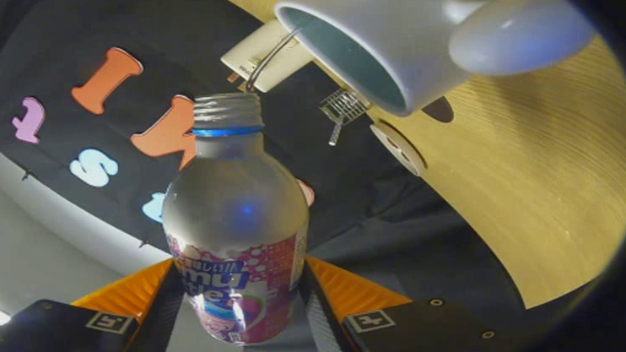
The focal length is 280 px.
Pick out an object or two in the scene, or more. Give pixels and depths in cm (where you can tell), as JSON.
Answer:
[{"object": "bottle", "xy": [235, 224], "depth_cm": 9.5}, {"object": "cup", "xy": [386, 21]}]

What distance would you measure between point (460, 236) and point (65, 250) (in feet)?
7.09

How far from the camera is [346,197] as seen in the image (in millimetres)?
1241

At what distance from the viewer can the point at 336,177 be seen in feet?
3.79

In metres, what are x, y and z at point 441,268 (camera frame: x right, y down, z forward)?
(0.559, 0.424, 0.995)

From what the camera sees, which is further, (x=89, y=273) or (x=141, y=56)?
(x=89, y=273)

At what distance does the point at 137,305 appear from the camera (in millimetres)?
79

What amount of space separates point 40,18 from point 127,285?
1.06m

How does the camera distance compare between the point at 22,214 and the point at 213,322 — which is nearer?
the point at 213,322

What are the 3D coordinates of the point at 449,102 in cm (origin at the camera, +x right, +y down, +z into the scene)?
(15.6, -8.7, 26.9)

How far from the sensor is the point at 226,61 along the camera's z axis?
44.6 cm

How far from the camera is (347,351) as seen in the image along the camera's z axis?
7.1 centimetres

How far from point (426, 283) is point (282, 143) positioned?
86.9 cm

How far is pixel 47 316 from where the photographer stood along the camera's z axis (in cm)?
4.7

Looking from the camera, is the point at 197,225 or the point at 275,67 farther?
the point at 275,67

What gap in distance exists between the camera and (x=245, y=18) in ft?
2.23

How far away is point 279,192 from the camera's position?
4.20 inches

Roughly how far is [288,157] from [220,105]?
93.8 centimetres
